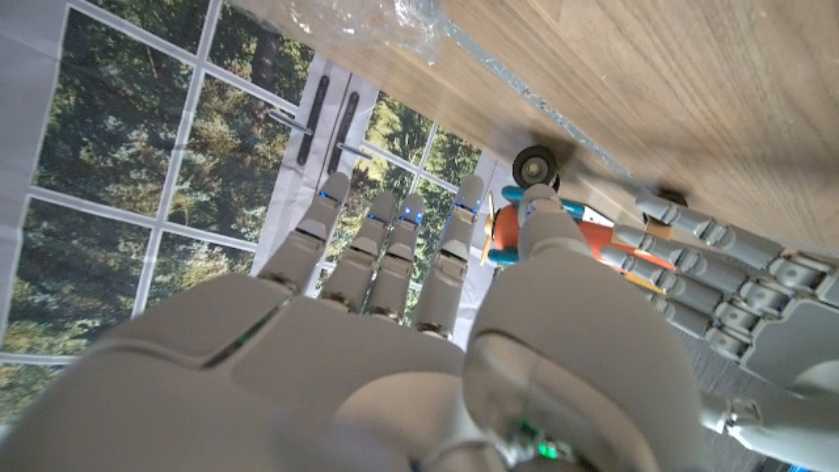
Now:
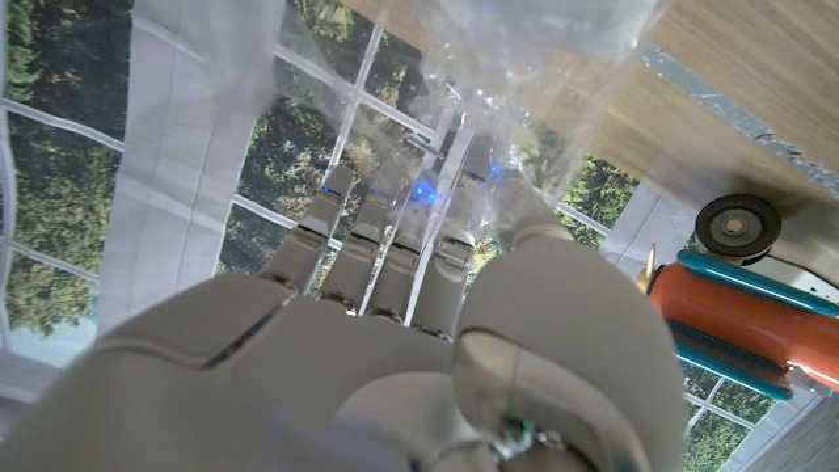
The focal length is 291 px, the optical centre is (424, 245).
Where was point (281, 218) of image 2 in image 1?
[113, 211]
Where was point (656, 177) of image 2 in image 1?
[492, 146]
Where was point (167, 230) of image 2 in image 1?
out of view
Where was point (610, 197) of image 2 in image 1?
[462, 165]
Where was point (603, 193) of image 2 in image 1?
[457, 162]
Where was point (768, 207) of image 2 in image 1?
[549, 153]
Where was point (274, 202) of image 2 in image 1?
[101, 192]
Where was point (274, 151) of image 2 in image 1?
[91, 129]
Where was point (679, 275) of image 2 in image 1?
[511, 212]
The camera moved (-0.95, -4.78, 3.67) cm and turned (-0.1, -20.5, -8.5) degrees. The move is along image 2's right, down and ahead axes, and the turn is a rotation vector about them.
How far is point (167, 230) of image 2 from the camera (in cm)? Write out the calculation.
In image 1: out of view, so can't triangulate
Depth ≈ 43.8 cm
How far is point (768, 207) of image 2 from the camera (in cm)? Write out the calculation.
In image 1: (549, 153)
Lens distortion: small
With the camera's turn undone = (549, 153) rotated by (0.1, 20.5, 8.5) degrees = (720, 161)
Disparity in x = 720 - 768 = -48 px
Pixels from centre = 720 - 424 = 296 px
Depth = (focal length * move right - pixels from centre * move ahead) / disparity = (291 * (-0.95) - 296 * 3.67) / (-48) = (-276.45 - 1086.32) / (-48) = -1362.77 / (-48) = 28.4 cm
